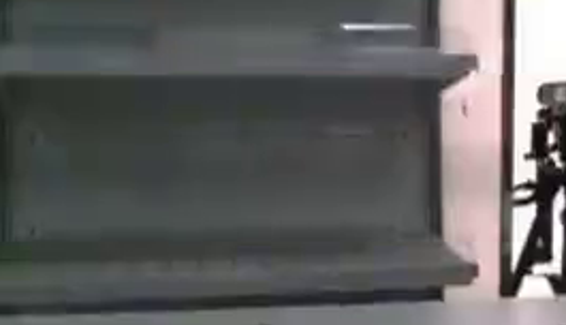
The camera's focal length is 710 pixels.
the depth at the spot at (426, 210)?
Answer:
1.55 metres
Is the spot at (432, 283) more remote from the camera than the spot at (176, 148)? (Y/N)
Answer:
N
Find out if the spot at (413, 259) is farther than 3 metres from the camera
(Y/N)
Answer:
N
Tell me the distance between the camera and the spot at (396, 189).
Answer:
1.55 metres
